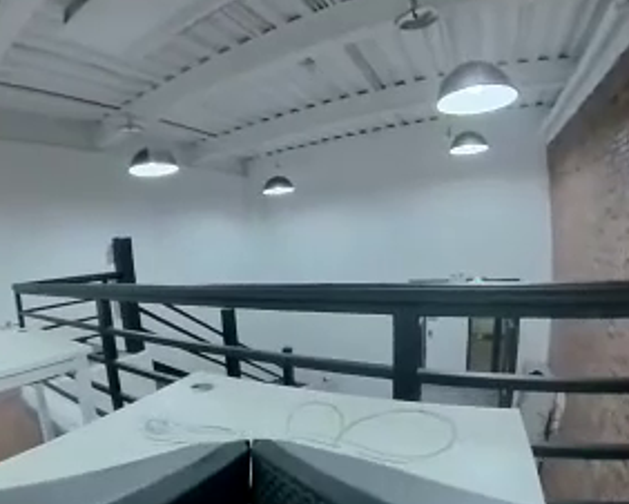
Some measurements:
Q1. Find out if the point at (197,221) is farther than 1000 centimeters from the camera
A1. no

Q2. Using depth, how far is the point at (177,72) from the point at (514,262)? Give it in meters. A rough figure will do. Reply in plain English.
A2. The estimated distance from the point at (514,262) to the point at (177,72) is 4.84 meters.

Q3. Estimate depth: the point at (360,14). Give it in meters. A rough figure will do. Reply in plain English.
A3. The distance from the camera to the point at (360,14) is 2.27 meters.

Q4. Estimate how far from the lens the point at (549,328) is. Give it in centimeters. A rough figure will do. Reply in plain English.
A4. From the viewpoint of this photo, the point at (549,328) is 406 centimeters away.

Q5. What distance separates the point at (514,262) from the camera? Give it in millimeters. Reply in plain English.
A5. Measured from the camera, the point at (514,262) is 4513 millimeters away.

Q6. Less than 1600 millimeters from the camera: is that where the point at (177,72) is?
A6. no

